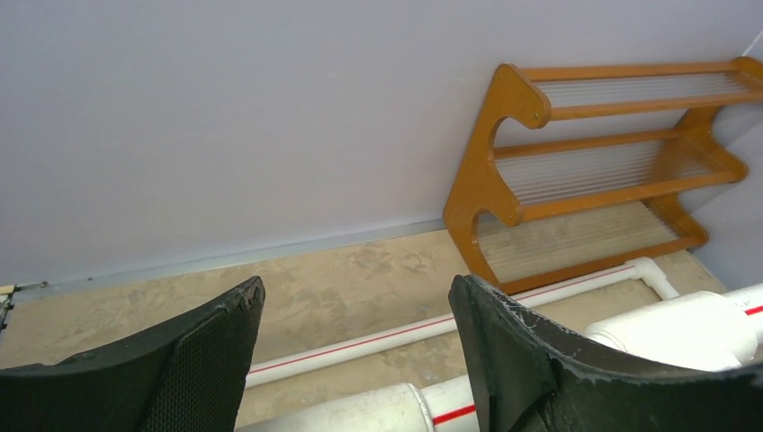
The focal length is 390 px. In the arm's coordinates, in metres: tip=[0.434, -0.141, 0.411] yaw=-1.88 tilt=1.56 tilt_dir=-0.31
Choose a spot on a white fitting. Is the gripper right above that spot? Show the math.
White fitting: at (690, 332)
Spot straight below the gripper: below the image
Error right in the image ≈ 0.130 m
Error up in the image ≈ -0.012 m, ignoring height (the point only appears above the landing spot because of the viewpoint)
Image right, in the arm's axes = (cos(yaw), sin(yaw)) = (cos(-1.88), sin(-1.88)) = (-0.304, -0.953)
Image up, in the arm's axes = (-sin(yaw), cos(yaw)) = (0.953, -0.304)
Move = error right * image right + error up * image up = 0.130 * (-0.304, -0.953) + (-0.012) * (0.953, -0.304) = (-0.051, -0.120) m
Target = tip + move = (0.434, -0.141) + (-0.051, -0.120) = (0.383, -0.261) m
Length of the move = sqrt((-0.051)^2 + (-0.120)^2) = 0.130 m
Lined up (within 0.02 m)? 0.130 >= 0.02, so no
